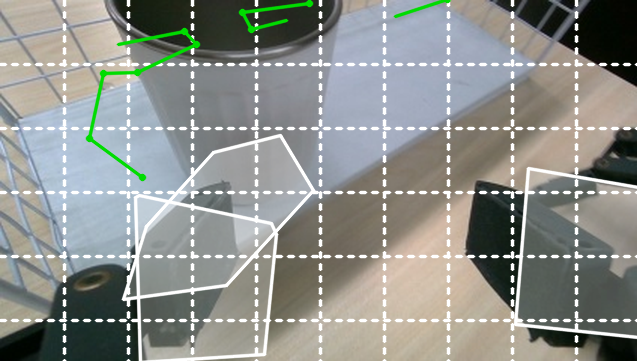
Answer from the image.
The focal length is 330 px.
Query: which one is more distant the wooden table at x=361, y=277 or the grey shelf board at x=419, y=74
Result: As for the wooden table at x=361, y=277 and the grey shelf board at x=419, y=74, the farther away is the grey shelf board.
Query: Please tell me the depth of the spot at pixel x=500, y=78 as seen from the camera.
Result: The estimated depth of the spot at pixel x=500, y=78 from the camera is 11.7 inches.
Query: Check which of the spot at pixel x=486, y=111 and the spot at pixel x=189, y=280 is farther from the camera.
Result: In this photo, of the spot at pixel x=486, y=111 and the spot at pixel x=189, y=280, the more distant one is the spot at pixel x=486, y=111.
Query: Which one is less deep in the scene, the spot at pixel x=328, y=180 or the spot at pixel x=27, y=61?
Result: Looking at the spot at pixel x=328, y=180 and the spot at pixel x=27, y=61, what sits nearer the lens is the spot at pixel x=328, y=180.
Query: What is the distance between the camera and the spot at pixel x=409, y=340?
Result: Looking through the camera, the spot at pixel x=409, y=340 is about 6.7 inches away.
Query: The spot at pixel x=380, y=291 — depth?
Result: From where the picture was taken, the spot at pixel x=380, y=291 is about 7.2 inches away.
